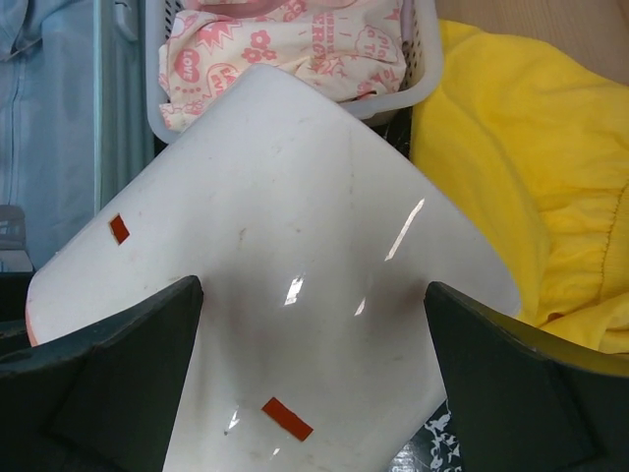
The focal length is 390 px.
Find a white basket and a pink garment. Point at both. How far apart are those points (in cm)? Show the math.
White basket: at (425, 56), depth ≈ 31.5 cm
Pink garment: at (344, 51), depth ≈ 32.1 cm
Offset across the image ≈ 6.6 cm
Depth offset = 32.1 − 31.5 = 0.6 cm
Total distance = √(offset across the image² + depth offset²) = √(6.6² + 0.6²) = 6.6 cm
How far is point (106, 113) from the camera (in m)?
0.355
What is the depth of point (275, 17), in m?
0.378
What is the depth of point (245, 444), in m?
0.146
